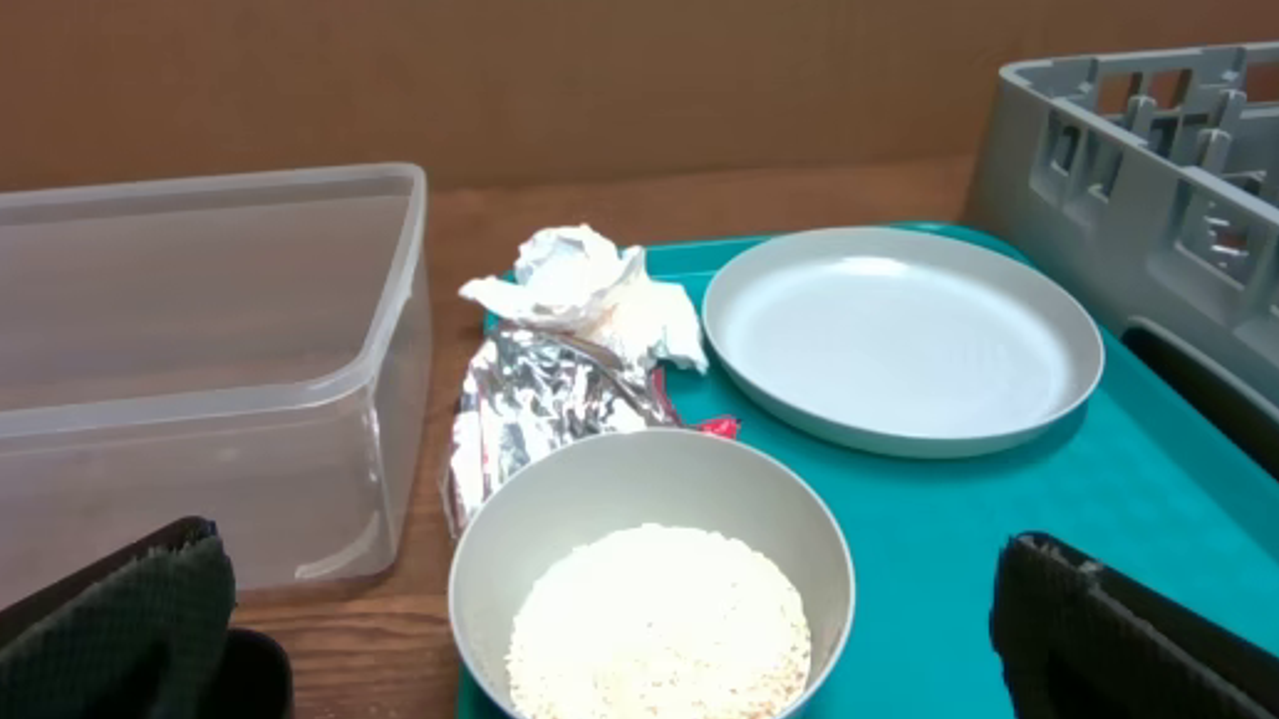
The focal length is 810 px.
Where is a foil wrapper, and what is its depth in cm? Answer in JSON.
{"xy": [553, 390], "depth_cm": 32.5}
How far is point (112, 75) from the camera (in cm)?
58.1
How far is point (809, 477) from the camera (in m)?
0.336
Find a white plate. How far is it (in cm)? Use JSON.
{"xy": [901, 340], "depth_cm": 41.4}
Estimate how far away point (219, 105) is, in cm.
59.4
